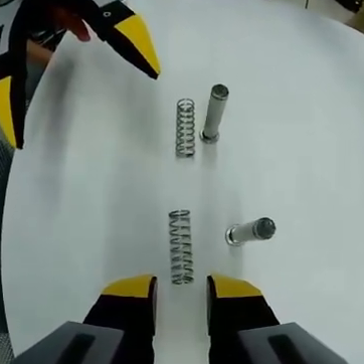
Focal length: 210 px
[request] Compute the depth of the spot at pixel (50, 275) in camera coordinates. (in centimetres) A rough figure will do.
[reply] ~14 cm.
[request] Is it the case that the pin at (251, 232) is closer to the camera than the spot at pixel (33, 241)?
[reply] Yes.
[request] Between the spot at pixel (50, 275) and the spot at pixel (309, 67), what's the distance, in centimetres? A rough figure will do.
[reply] ~38 cm.
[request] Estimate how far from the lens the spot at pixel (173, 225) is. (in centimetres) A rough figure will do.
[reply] ~16 cm.
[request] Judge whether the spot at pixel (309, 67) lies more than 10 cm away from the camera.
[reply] Yes.
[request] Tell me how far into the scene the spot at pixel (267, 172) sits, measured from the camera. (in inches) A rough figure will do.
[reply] ~7 in.
